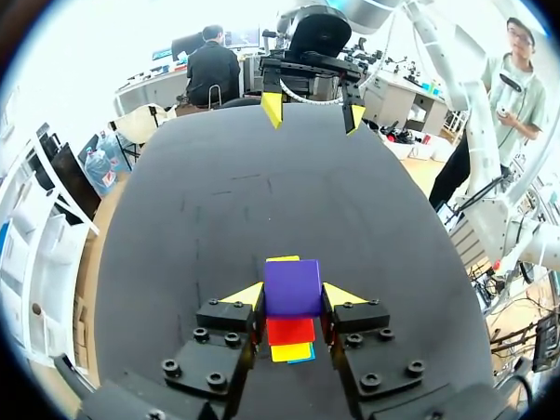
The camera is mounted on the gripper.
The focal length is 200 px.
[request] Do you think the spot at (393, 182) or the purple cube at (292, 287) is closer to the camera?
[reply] purple cube at (292, 287)
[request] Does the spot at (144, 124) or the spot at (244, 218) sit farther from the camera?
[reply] spot at (144, 124)
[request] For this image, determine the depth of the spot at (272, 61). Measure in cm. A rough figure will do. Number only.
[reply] 19
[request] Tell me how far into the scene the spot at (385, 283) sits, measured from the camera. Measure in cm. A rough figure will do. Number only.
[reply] 24
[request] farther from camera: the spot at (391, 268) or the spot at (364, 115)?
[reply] spot at (364, 115)
